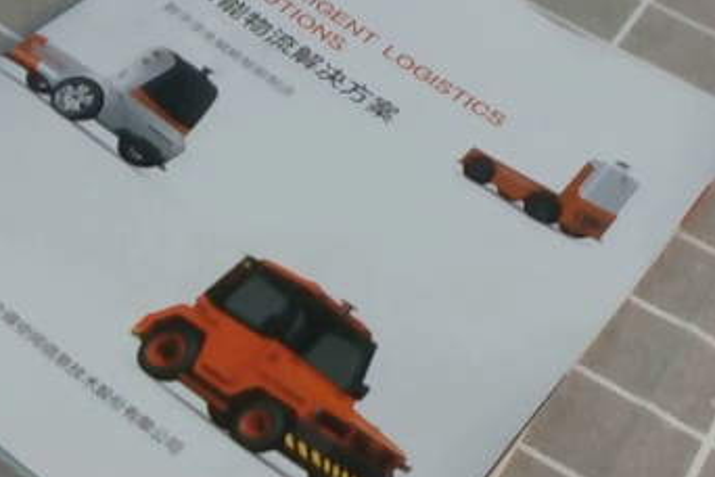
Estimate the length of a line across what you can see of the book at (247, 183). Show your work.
True size: about 21.6 cm
Edges: (42, 27), (539, 407)
Size in the image = sqrt((539 - 42)^2 + (407 - 27)^2) = 626 px
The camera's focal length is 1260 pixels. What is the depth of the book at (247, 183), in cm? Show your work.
Distance from the camera = focal length * true size / size in the image = 1260 * 21.6 / 626 = 43.5 cm
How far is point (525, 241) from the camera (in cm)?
43.6
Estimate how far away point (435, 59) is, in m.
0.48
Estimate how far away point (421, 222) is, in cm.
43.2
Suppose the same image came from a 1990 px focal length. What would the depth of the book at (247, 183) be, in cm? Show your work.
Distance from the camera = focal length * true size / size in the image = 1990 * 21.6 / 626 = 68.7 cm
